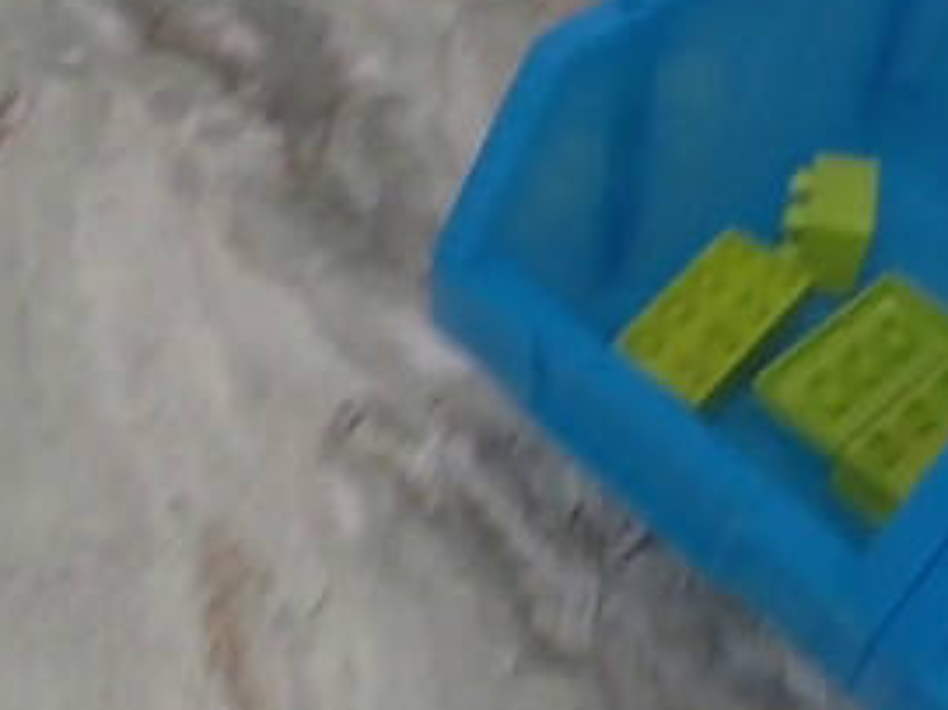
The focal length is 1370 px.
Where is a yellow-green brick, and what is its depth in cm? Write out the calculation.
Pixel: (722, 306)
Edge pixels: (679, 275), (756, 352)
Span in the image = √((756 - 679)² + (352 - 275)²) = 109 px
Actual span ≈ 3.3 cm
Depth = focal length × actual span / span in the image = 1370 × 3.3 / 109 = 41.5 cm
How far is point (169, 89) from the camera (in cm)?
51.4
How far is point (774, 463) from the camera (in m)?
0.390
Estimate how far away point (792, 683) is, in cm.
35.3
